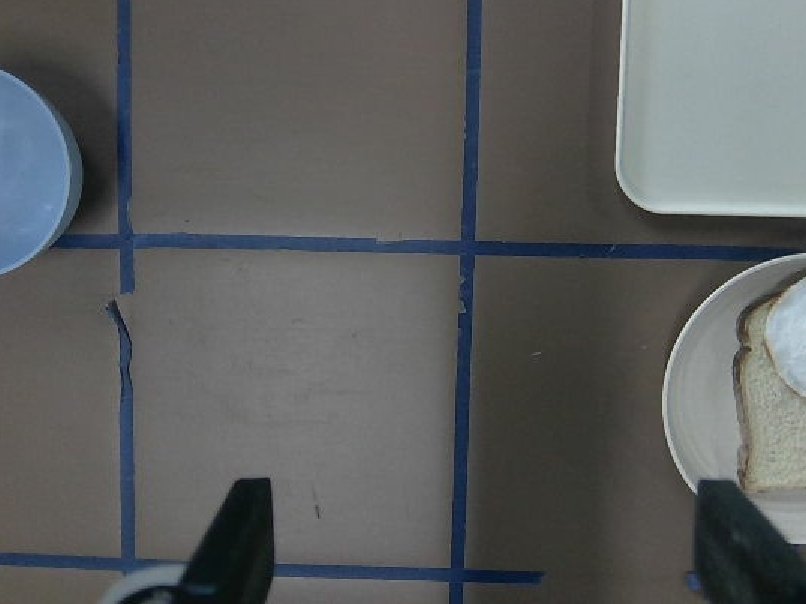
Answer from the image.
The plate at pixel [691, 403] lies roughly 14.6 in from the fingertips.
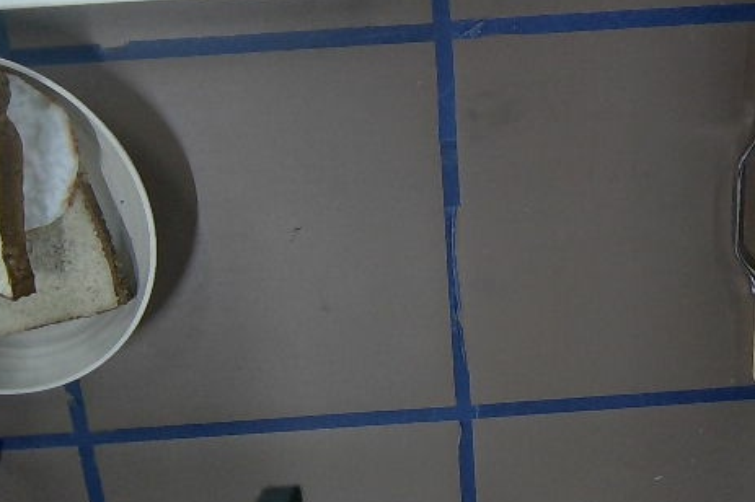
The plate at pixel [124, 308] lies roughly 14.1 in from the fingertips.
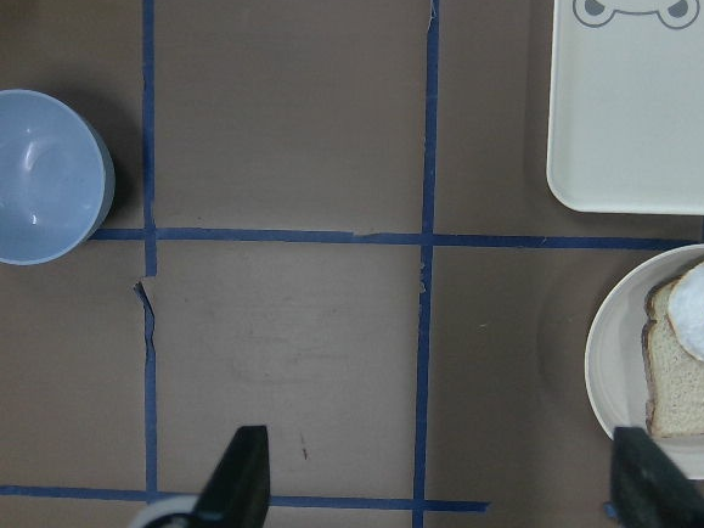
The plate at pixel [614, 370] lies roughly 14.8 in from the fingertips.
